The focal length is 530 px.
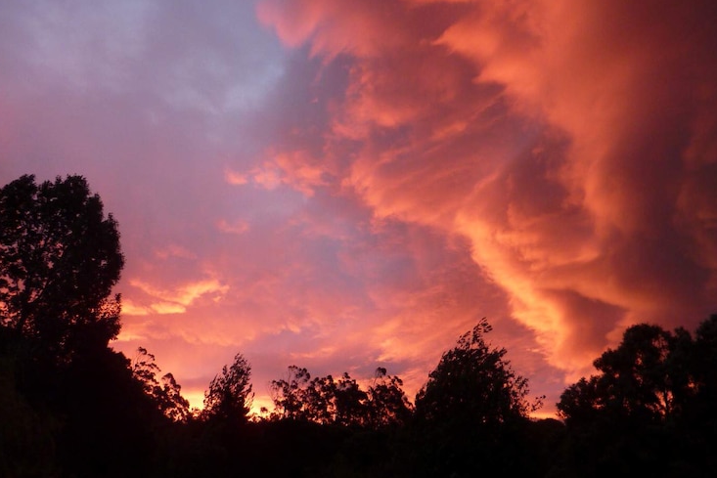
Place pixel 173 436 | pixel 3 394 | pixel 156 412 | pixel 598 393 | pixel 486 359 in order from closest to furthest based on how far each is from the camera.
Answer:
pixel 3 394, pixel 486 359, pixel 598 393, pixel 156 412, pixel 173 436

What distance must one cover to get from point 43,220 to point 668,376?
2071 inches

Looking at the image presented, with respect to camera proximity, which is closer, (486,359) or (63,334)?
(486,359)

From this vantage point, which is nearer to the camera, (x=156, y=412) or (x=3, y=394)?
(x=3, y=394)

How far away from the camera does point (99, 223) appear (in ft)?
160

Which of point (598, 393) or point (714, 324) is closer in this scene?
point (714, 324)

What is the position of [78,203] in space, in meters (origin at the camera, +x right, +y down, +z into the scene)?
(-24.88, -3.16, 48.39)

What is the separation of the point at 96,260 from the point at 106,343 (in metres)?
7.47

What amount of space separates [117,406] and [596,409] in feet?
135

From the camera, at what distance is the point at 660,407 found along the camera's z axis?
40984 millimetres

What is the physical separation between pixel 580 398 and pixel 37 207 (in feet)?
162

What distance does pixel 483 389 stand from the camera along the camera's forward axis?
22624 mm

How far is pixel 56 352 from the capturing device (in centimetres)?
4446

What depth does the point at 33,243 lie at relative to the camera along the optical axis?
149 feet

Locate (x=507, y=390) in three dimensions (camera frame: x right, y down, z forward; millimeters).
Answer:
(6419, 6517, 22823)

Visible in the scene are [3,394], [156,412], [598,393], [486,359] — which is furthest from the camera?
[156,412]

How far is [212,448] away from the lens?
75248 millimetres

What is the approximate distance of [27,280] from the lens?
144ft

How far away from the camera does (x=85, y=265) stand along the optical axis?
1845 inches

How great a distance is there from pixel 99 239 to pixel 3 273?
7.72 metres

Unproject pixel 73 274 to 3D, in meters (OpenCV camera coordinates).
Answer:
(-24.00, 2.96, 45.99)

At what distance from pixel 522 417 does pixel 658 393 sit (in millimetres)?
25778

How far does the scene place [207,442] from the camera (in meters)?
76.3
